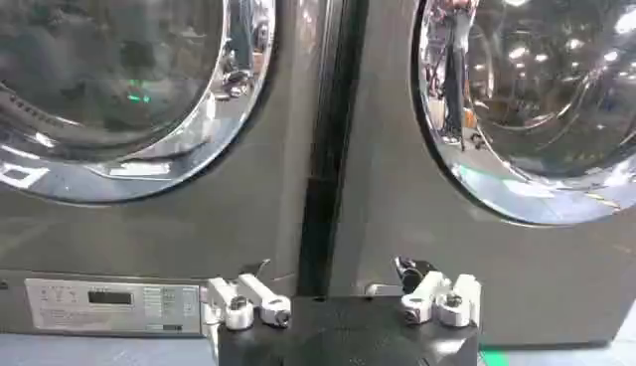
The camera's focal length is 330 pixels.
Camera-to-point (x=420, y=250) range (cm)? The camera is 59.2 centimeters from point (x=420, y=250).
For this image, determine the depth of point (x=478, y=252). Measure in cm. Around 59.0 centimeters.
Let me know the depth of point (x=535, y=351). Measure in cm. Its depth is about 63.7 centimeters.
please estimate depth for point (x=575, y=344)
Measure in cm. Around 65.7 centimeters.
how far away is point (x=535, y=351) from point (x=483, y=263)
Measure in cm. Approximately 22.5 centimeters.
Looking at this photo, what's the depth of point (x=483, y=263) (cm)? Roughly 59.5 centimeters.
